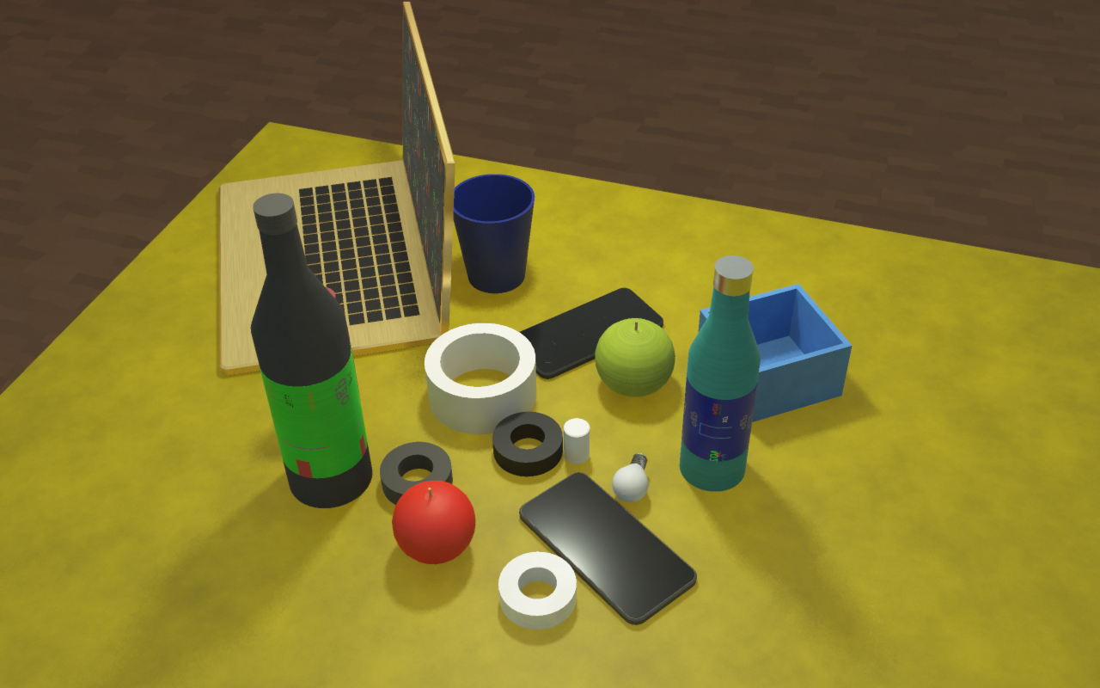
Tell me the distance from the viewpoint to the cup near (x=494, y=241). Use meters. Just the number. -> 1.21
Give an estimate of the distance between the phone near (x=608, y=548) and the cup near (x=494, y=241). Use meters. Just the number. -> 0.37
Between the phone near (x=608, y=548) and pixel (x=414, y=127), which is nearer the lens? -> phone near (x=608, y=548)
I'd like the distance from the camera to pixel (x=793, y=299). Use meters. Just the number. -> 1.17
depth from camera for pixel (x=497, y=315)
Use meters. Just the number. -> 1.24
Depth to pixel (x=618, y=191), please. Use meters. Just the number. -> 1.41
